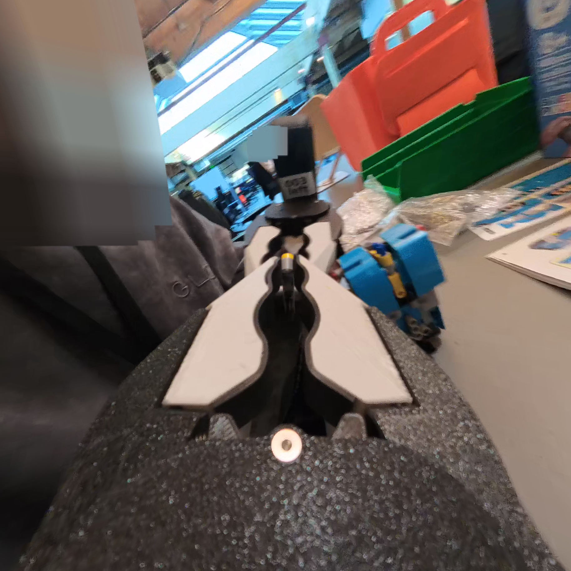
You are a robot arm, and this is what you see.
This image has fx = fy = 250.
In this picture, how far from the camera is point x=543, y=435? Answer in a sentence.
The camera sees point x=543, y=435 at a depth of 0.149m.
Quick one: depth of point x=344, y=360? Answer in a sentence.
Point x=344, y=360 is at a depth of 0.074m.
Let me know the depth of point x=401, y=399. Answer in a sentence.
Measured from the camera, point x=401, y=399 is 0.064m away.
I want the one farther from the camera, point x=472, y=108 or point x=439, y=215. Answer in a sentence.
Seen from the camera, of point x=472, y=108 and point x=439, y=215 the further one is point x=472, y=108.
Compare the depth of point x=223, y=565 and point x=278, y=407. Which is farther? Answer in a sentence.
Of the two, point x=223, y=565 and point x=278, y=407, the farther is point x=278, y=407.
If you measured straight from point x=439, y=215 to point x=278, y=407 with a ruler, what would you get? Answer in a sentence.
Measured in 3D, the distance from point x=439, y=215 to point x=278, y=407 is 0.313m.
